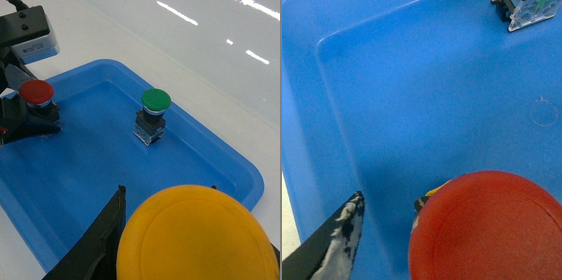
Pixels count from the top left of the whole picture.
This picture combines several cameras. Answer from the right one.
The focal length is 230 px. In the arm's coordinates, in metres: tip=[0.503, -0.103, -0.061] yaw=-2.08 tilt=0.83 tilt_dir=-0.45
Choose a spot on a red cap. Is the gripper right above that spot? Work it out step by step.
Red cap: at (497, 227)
Where the gripper would land: (442, 196)
Error right in the image ~ 0.013 m
Error up in the image ~ -0.010 m
Image right, in the arm's axes = (cos(yaw), sin(yaw)) = (cos(-2.08), sin(-2.08)) = (-0.487, -0.873)
Image up, in the arm's axes = (-sin(yaw), cos(yaw)) = (0.873, -0.487)
Move = error right * image right + error up * image up = 0.013 * (-0.487, -0.873) + (-0.010) * (0.873, -0.487) = (-0.015, -0.006) m
Goal = tip + move = (0.503, -0.103) + (-0.015, -0.006) = (0.488, -0.109) m
Length of the move = sqrt((-0.015)**2 + (-0.006)**2) = 0.016 m
Lined up (within 0.02 m)? 0.016 < 0.02, so yes
